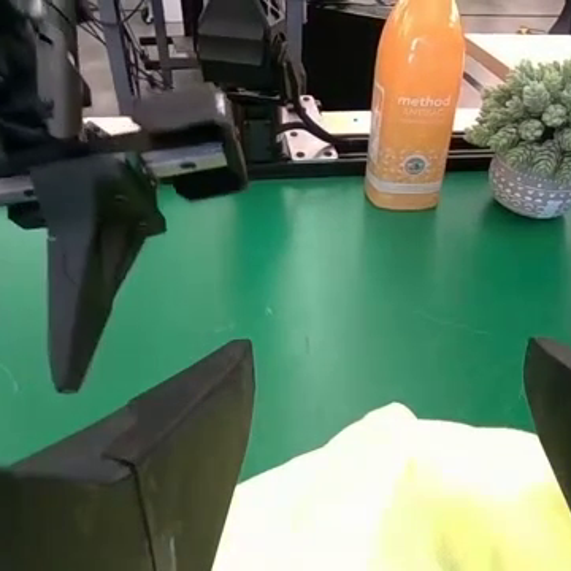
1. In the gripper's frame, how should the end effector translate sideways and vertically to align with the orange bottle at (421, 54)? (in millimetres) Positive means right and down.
(58, -83)
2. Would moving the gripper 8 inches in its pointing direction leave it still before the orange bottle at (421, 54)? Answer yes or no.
Yes
